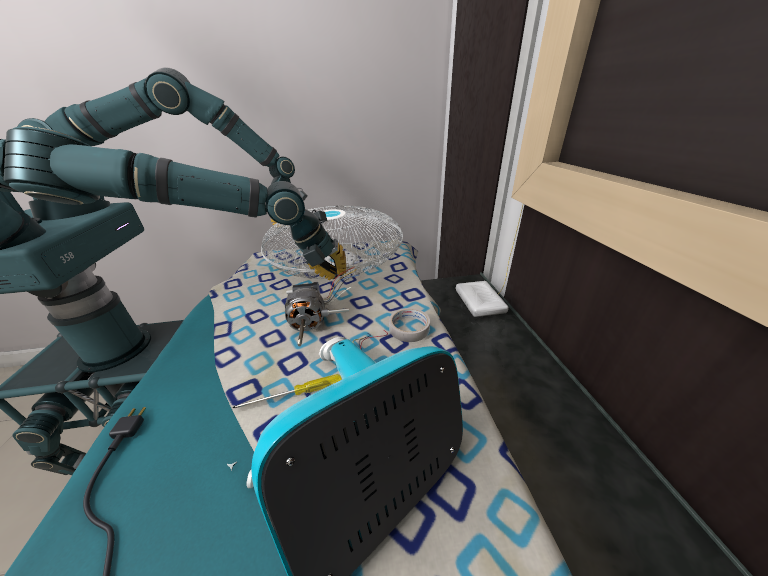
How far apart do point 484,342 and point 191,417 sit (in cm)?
66.5

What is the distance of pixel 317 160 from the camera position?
1.318 meters

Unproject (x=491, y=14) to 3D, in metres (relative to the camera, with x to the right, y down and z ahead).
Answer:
(0.314, -0.798, 0.846)

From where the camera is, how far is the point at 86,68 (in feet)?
3.449

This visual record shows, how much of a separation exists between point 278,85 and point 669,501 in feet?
5.253

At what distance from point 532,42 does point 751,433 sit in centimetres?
85.9

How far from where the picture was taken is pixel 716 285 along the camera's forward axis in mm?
357

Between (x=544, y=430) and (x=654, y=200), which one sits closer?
(x=654, y=200)

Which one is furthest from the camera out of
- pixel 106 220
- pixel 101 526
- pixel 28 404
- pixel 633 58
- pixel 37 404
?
pixel 28 404

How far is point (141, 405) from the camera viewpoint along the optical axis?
0.501 meters

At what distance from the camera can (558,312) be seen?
2.297 ft

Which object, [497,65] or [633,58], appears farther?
[497,65]

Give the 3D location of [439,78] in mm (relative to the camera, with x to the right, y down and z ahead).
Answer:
(234, -882, 1221)

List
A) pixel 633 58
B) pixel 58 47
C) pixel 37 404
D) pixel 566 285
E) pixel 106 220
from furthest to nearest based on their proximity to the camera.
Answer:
1. pixel 58 47
2. pixel 37 404
3. pixel 106 220
4. pixel 566 285
5. pixel 633 58

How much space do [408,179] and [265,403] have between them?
122.1 cm

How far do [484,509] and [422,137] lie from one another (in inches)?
53.97

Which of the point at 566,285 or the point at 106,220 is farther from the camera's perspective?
the point at 106,220

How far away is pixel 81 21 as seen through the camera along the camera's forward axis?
0.989 metres

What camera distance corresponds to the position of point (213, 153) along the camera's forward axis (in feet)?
4.086

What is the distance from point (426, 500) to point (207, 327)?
588 mm

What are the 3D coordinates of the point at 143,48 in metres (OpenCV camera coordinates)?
(-0.867, -0.863, 1.045)

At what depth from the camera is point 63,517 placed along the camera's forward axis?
36.4cm

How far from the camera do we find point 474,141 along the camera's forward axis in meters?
1.037
